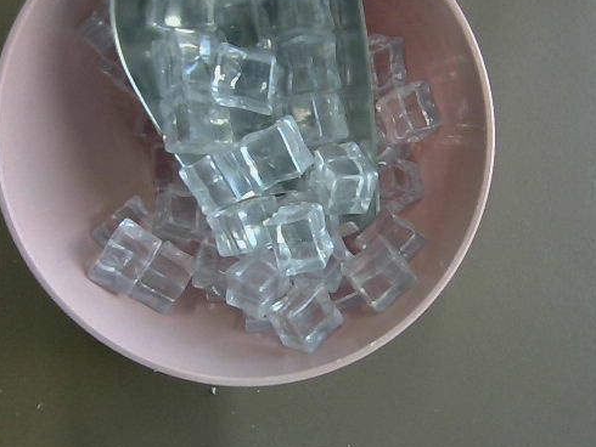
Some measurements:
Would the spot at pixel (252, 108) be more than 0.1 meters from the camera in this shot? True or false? true
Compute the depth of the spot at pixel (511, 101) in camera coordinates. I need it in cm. about 32.2 centimeters
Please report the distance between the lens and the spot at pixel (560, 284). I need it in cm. about 32.3 centimeters
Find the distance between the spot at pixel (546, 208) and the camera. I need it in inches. about 12.7 inches
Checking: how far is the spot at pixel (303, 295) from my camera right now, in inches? about 9.6 inches
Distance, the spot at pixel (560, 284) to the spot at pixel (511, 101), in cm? about 11.1 centimeters
